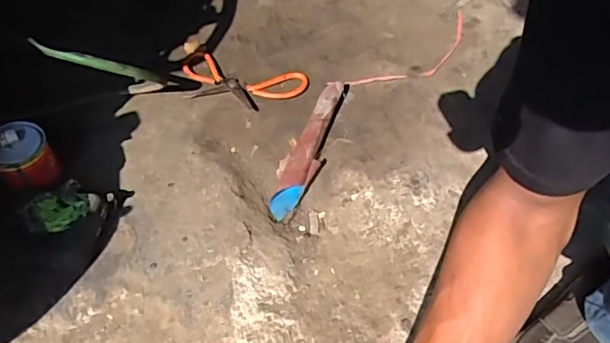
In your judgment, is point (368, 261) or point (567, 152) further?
point (368, 261)

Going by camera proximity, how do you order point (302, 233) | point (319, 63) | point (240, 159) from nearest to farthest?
1. point (302, 233)
2. point (240, 159)
3. point (319, 63)

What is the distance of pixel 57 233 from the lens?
612 millimetres

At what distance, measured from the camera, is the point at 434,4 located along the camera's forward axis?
0.973m

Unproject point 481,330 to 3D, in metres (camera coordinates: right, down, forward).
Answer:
(0.136, 0.123, 0.403)

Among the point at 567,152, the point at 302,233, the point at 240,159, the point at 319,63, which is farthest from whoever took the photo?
the point at 319,63

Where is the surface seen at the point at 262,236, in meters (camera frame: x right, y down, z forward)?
(-0.054, 0.083, 0.659)

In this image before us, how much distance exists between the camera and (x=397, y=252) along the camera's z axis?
655 mm

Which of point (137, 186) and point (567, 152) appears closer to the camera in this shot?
point (567, 152)

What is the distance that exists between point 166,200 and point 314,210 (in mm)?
196

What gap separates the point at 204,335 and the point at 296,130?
334mm

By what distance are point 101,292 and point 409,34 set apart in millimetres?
651

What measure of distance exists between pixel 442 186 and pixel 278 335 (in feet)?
0.978

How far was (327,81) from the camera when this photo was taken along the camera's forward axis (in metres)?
0.843

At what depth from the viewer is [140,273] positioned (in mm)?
615

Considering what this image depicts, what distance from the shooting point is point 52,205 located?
0.630 meters

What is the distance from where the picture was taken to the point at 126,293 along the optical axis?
611mm

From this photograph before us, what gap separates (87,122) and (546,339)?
66.6cm

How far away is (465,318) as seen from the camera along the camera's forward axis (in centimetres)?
40.5

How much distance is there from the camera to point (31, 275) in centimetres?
60.3

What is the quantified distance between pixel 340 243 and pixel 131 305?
264mm

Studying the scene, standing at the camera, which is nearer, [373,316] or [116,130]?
[373,316]

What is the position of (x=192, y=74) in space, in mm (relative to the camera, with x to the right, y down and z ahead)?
(-183, -157, 842)
